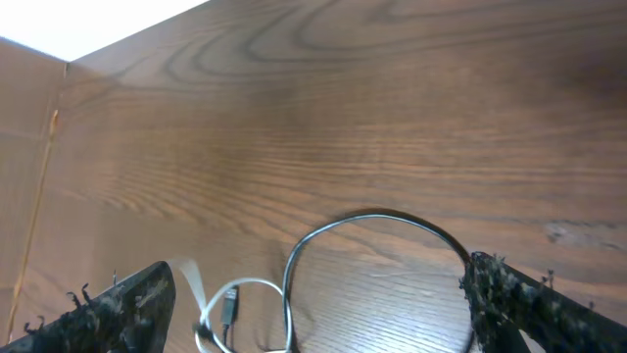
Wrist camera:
Which way is the plug at (230,306) from the fingertips, left or right, and how far, in metres?
left 0.097 m
Camera frame question: should the TCP go up or down to point at the plug at (230,306)?
down
